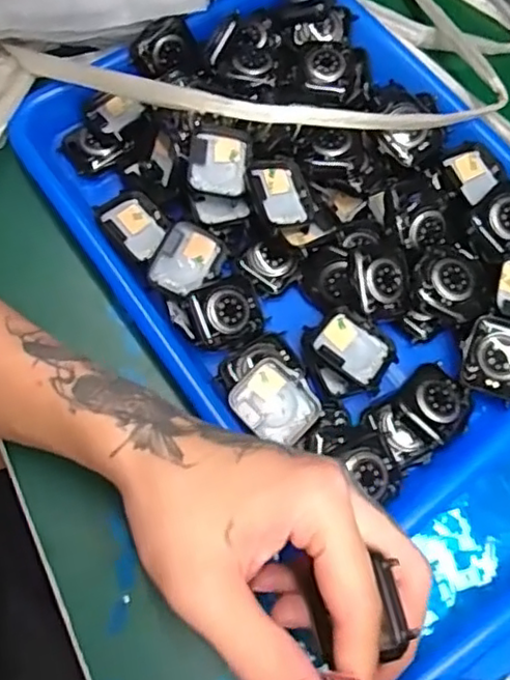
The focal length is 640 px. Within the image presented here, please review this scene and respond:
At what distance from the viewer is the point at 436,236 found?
369 millimetres

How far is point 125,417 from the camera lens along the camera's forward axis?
26.5 centimetres

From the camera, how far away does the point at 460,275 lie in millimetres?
357

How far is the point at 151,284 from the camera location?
0.359 meters

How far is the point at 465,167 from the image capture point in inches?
15.31

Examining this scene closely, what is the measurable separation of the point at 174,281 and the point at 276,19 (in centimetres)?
19.4

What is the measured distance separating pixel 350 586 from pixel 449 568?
0.428 ft

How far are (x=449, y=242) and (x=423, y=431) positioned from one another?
11.4cm

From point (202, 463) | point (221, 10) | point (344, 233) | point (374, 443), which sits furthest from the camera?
point (221, 10)

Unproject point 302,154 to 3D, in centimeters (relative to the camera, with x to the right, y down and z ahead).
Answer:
(2.8, -11.1, 37.0)

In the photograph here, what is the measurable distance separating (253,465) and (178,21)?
0.965ft

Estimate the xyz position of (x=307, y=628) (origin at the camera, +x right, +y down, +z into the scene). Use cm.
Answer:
(2.1, 11.5, 27.3)

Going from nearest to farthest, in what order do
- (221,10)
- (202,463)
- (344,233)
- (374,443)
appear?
(202,463), (374,443), (344,233), (221,10)

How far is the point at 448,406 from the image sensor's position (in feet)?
1.146

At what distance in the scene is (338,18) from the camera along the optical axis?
0.408 m

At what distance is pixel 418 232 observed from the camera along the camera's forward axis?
366 millimetres

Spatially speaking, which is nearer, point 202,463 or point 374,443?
point 202,463

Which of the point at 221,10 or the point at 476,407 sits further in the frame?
the point at 221,10

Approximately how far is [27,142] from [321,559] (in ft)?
0.964

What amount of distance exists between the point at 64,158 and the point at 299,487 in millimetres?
271

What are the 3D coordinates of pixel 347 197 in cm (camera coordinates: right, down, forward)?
(5.8, -9.0, 39.0)

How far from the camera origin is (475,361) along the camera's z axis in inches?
13.89

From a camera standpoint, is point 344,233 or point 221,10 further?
point 221,10
